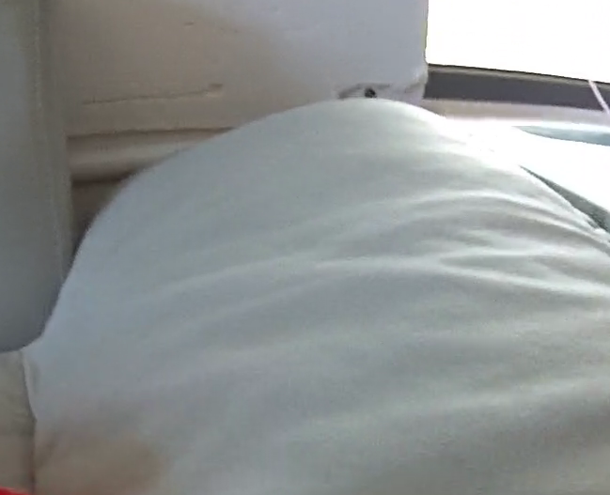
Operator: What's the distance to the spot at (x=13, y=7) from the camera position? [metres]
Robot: around 0.436 metres
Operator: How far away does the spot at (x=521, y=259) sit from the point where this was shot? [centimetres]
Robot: around 31.2 centimetres
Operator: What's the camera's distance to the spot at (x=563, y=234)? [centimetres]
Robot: around 34.1 centimetres
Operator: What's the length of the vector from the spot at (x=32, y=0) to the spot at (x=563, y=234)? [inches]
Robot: around 14.6 inches
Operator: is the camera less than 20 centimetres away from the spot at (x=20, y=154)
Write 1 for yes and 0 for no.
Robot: 0
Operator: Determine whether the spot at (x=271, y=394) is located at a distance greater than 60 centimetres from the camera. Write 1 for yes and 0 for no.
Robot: 0
